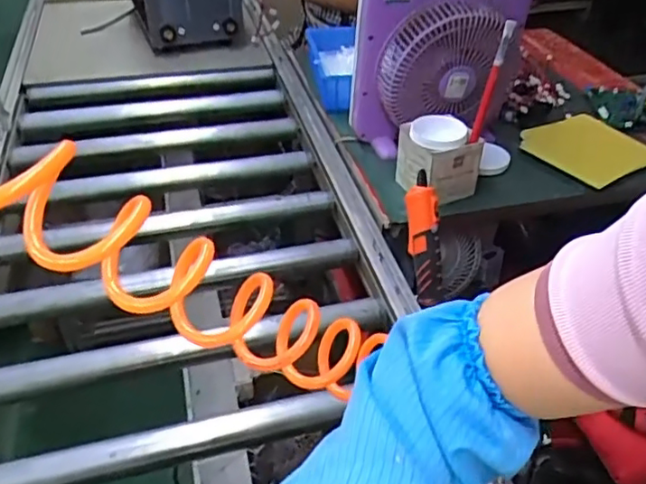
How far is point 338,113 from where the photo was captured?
1.219 meters

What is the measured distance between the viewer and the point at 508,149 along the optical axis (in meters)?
1.184

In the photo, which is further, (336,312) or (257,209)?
(257,209)

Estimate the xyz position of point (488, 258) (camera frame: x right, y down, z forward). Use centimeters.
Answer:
(39.0, 3.9, 142.1)

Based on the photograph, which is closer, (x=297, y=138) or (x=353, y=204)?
(x=353, y=204)

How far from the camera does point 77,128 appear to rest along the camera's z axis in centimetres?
138.4

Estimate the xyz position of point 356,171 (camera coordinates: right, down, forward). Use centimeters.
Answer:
(6.3, -13.2, 113.3)

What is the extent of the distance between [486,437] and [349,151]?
35.49 inches

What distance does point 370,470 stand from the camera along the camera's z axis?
1.035 feet

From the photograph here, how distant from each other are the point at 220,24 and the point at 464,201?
0.795 meters

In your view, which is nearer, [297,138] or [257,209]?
[257,209]

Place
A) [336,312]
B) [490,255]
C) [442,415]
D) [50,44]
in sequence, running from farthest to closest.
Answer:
[50,44], [490,255], [336,312], [442,415]

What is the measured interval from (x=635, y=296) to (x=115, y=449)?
64.7 cm

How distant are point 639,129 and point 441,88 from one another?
515 mm

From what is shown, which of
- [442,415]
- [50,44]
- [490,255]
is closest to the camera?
[442,415]

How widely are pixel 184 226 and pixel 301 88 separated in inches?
18.05

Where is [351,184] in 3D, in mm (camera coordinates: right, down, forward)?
(51, -104, 1109)

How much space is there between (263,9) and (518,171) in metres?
0.804

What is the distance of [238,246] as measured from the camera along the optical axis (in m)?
1.733

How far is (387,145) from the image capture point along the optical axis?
114.2 centimetres

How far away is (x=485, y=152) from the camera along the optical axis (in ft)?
3.692

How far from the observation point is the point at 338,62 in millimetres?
1348

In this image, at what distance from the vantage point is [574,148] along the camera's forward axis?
1201 mm
